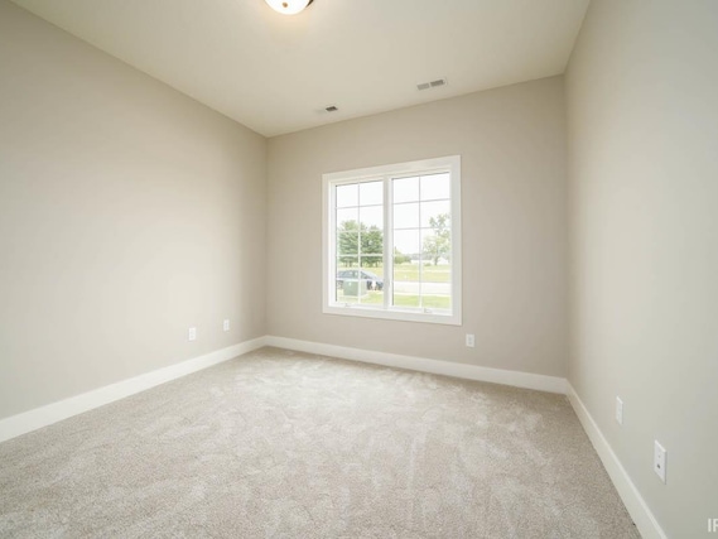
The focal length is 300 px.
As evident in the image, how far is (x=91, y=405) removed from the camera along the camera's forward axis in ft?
7.76

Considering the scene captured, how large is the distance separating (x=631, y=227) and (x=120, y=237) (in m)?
3.57

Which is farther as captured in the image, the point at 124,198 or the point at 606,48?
the point at 124,198

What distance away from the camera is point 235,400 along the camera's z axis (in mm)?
2527

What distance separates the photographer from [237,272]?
12.4 ft

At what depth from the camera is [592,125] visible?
2.00 metres

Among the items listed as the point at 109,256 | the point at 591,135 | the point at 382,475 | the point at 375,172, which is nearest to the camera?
the point at 382,475

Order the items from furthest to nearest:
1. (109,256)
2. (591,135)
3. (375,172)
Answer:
(375,172), (109,256), (591,135)

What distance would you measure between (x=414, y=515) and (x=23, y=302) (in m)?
2.80

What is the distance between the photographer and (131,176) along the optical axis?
105 inches

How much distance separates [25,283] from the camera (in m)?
2.05

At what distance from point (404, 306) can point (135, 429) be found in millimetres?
2610

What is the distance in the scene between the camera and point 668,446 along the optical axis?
3.82 ft

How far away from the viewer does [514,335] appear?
2884mm

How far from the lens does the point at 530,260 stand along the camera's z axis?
9.26ft

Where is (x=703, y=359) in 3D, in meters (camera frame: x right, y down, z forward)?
(1.11, 0.29, 0.98)

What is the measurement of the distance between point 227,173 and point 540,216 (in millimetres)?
3433

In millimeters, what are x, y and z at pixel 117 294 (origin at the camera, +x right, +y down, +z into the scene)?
(-2087, 219, 2566)

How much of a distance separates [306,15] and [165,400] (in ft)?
10.4

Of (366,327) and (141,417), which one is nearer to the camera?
(141,417)

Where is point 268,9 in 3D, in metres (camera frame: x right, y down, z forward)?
(-0.63, -1.79, 2.05)

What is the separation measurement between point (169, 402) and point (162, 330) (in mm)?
753

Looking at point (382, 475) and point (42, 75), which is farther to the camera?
point (42, 75)
